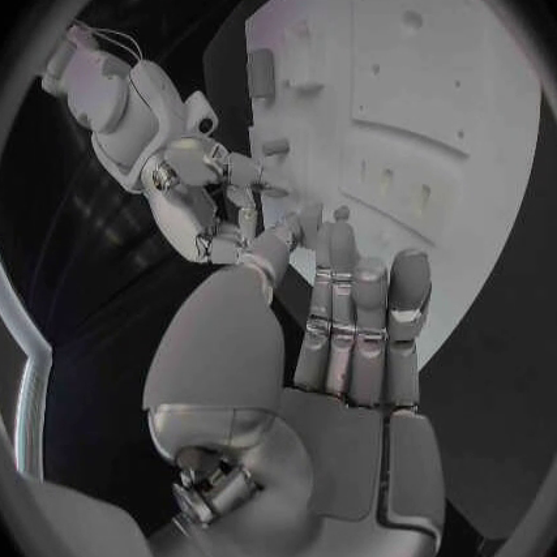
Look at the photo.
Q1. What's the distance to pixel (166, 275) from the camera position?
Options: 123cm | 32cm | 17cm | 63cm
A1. 123cm

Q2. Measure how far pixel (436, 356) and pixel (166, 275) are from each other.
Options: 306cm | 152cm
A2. 152cm

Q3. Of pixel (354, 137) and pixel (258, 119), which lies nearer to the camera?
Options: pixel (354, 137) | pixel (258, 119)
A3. pixel (354, 137)

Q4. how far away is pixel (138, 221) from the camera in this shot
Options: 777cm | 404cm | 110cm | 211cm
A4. 110cm

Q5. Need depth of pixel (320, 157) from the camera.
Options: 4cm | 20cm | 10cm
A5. 20cm

